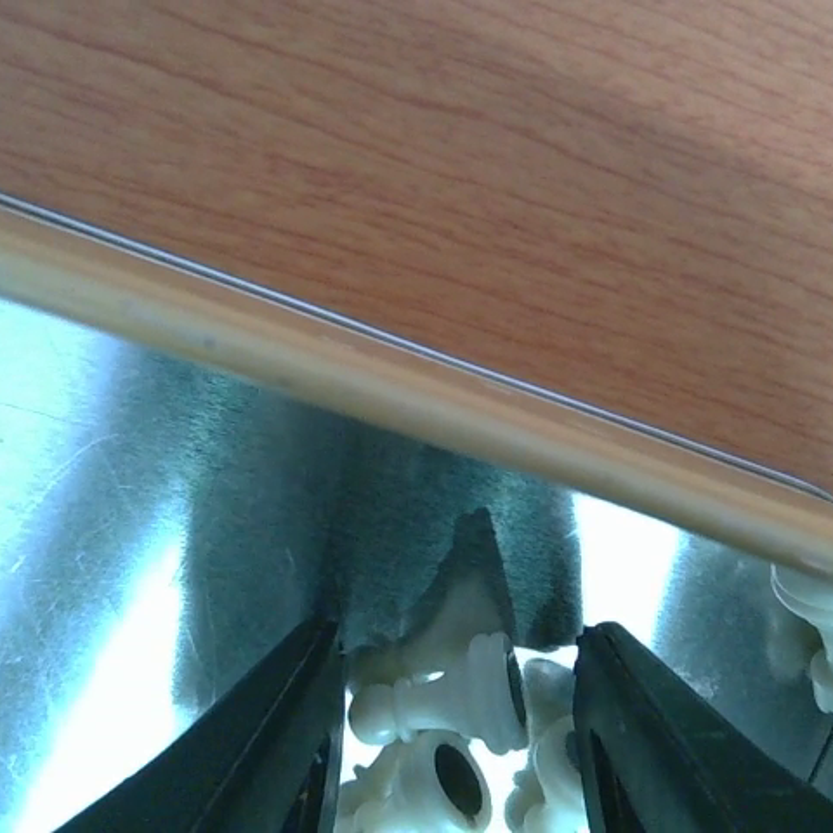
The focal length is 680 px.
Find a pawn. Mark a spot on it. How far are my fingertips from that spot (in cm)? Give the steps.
Where the fingertips would meet: at (460, 667), depth: about 9.5 cm
Pawn: at (478, 701), depth: about 9.4 cm
Ahead = object depth - fingertip depth = 9.4 - 9.5 = -0.1 cm
Right of the fingertips: about 0.2 cm
Down from the fingertips: about 0.5 cm
Straight-line distance = sqrt(ahead^2 + right^2 + down^2) = sqrt((-0.1)^2 + 0.2^2 + 0.5^2) = 0.5 cm
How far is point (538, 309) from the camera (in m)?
0.096
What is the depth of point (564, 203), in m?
0.094
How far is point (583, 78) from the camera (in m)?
0.091
